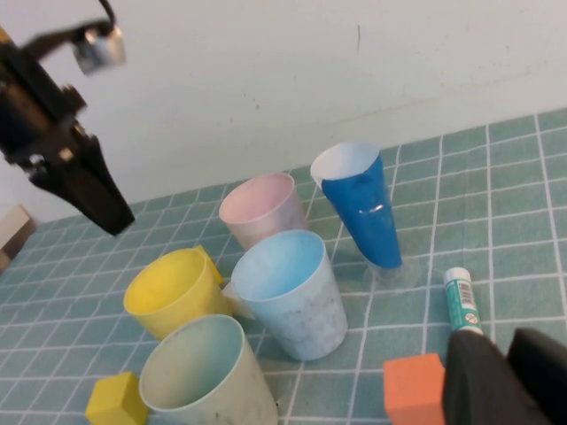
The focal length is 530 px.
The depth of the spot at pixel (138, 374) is 48 cm.
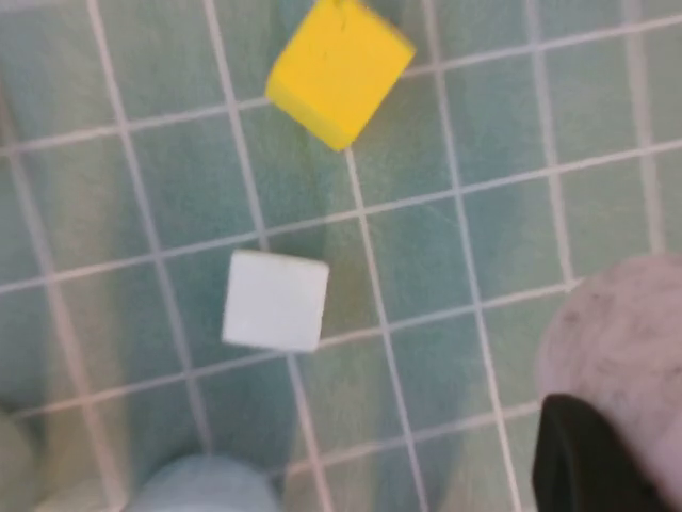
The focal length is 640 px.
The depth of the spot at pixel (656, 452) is 9 cm.
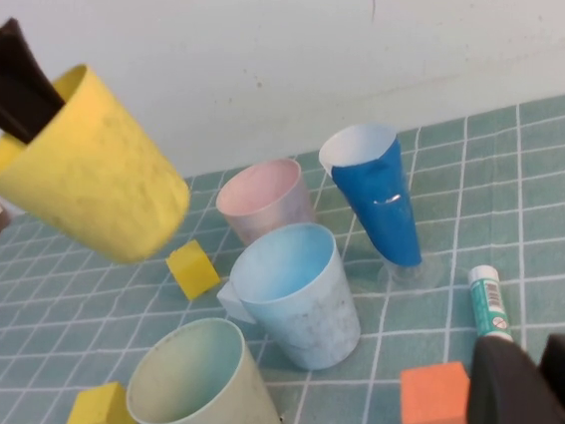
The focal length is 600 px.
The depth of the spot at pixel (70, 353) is 54 cm.
